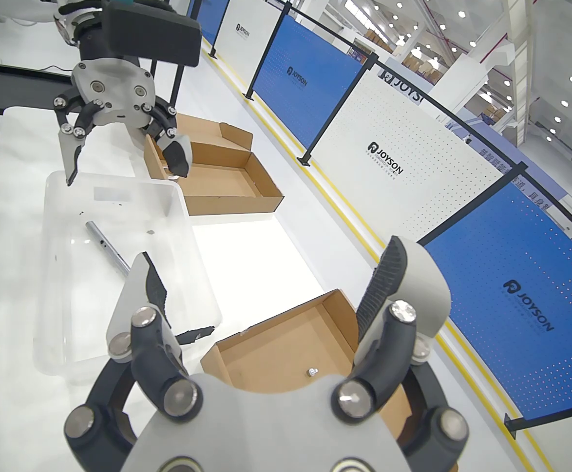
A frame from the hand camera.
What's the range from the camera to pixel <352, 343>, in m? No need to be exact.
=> around 0.50 m
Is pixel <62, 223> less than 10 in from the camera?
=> nope
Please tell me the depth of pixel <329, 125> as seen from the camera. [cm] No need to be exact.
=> around 222 cm
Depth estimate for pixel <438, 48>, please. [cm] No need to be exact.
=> around 370 cm
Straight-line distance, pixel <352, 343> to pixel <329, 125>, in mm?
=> around 2154 mm
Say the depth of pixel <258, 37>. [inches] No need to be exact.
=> around 112 in
